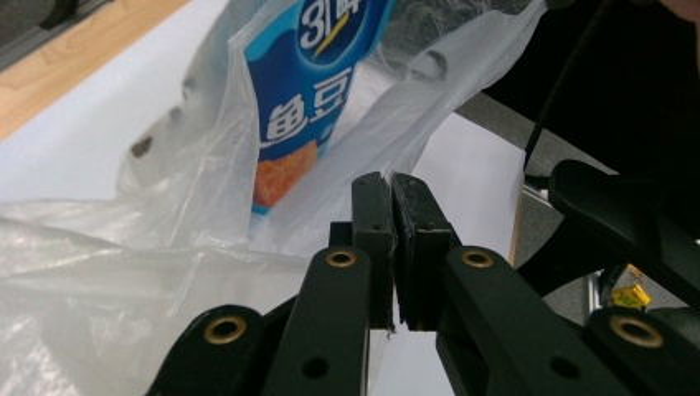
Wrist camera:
Locate a packet with one point. If something is missing from the image, reply 'skip'.
Answer:
(307, 91)
Guess how far the point at (487, 197) is from the lens. Use centimeters.
Answer:
About 45.3 cm.
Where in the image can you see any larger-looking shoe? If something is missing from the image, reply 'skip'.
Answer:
skip
